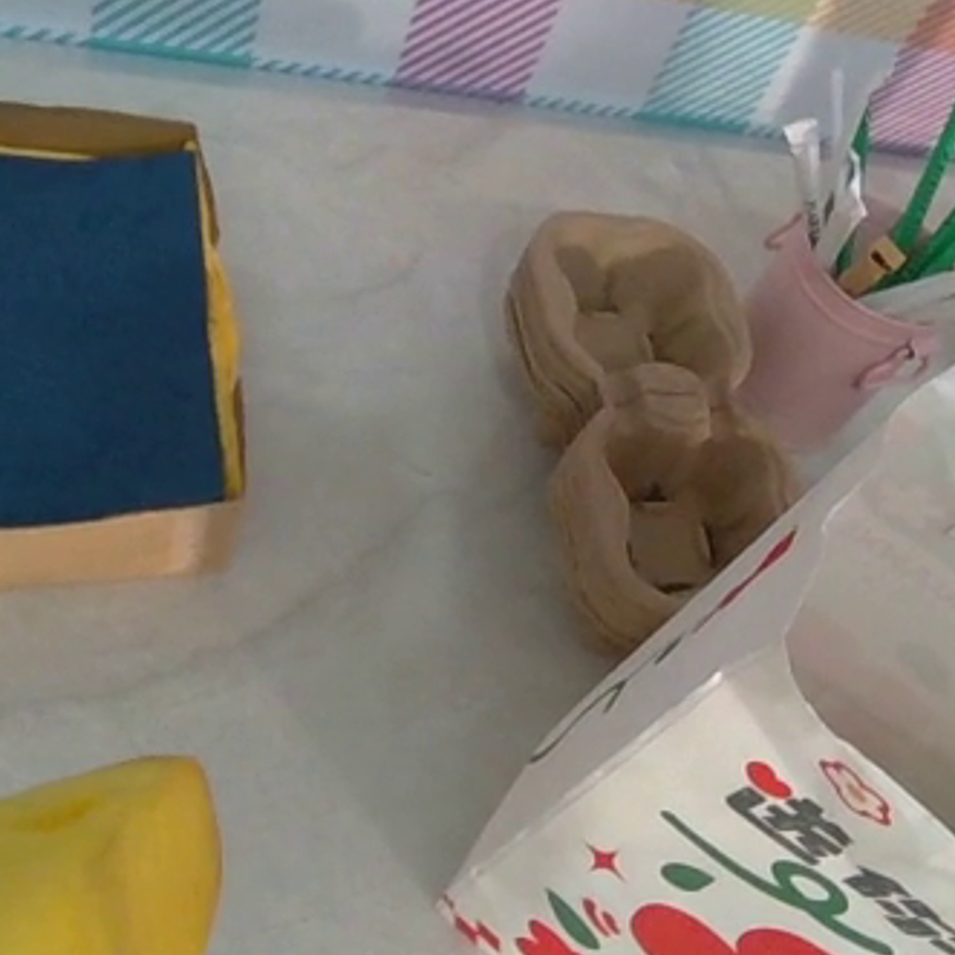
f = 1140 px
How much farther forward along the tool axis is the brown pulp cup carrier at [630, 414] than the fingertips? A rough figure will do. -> 37 centimetres.
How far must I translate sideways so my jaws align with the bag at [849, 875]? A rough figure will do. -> 6 centimetres to the right.
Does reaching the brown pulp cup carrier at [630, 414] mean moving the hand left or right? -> Right.
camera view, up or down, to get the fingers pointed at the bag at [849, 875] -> Down.
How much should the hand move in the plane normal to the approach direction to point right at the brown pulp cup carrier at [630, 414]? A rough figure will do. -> 1 centimetre to the right, 16 centimetres down.
